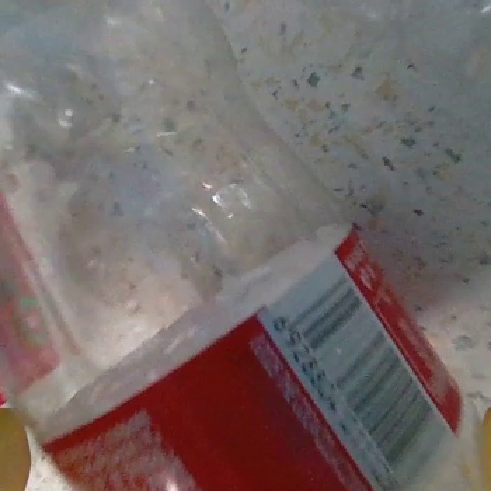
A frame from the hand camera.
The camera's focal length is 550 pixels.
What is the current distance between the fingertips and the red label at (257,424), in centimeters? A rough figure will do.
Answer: 3 cm
